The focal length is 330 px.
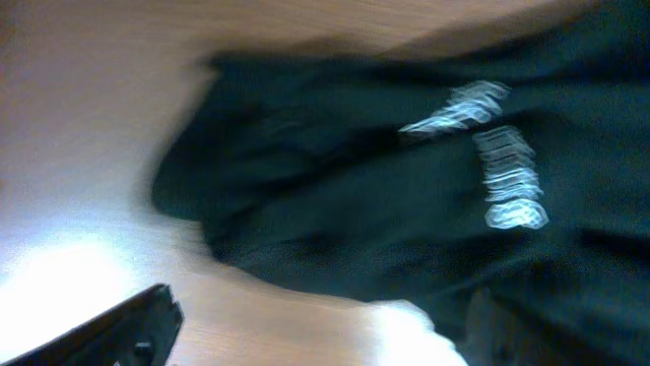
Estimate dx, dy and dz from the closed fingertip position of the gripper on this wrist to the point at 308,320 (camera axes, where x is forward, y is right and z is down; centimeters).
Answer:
(17.6, -1.1, 8.0)

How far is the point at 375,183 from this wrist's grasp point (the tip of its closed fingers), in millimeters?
127

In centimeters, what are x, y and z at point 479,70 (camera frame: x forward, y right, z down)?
(20.5, 9.9, -6.9)

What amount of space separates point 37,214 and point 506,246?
1.168 ft

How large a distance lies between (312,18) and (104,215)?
22.0 cm

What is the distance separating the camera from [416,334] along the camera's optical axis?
0.879ft

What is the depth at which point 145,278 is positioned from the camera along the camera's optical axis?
272 millimetres

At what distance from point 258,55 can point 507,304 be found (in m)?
0.210

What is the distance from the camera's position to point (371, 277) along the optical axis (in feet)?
0.738

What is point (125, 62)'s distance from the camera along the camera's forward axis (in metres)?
0.235

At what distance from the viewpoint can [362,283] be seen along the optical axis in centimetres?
22.7

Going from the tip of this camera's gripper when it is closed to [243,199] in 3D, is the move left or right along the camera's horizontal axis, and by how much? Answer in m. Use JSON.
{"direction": "left", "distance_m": 0.052}

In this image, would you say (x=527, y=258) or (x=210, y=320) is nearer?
(x=527, y=258)

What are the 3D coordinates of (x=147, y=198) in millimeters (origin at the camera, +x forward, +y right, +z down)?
(253, -135, 13)

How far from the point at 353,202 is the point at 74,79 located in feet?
0.731

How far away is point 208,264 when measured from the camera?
0.266 m

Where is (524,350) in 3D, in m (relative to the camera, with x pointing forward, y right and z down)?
(0.070, 0.043, 0.036)

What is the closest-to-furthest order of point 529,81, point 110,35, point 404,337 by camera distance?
1. point 529,81
2. point 110,35
3. point 404,337

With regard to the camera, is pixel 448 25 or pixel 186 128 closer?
pixel 448 25

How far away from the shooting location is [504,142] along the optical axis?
207 millimetres

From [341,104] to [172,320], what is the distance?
160mm

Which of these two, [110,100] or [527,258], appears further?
[110,100]

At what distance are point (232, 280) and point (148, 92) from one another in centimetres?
15.7

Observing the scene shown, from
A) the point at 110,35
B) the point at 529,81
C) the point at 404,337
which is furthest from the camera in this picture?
the point at 404,337

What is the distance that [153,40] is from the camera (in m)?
0.231

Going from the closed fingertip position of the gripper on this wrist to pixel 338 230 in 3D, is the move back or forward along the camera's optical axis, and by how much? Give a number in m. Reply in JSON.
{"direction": "forward", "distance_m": 0.123}

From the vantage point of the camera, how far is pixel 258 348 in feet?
0.917
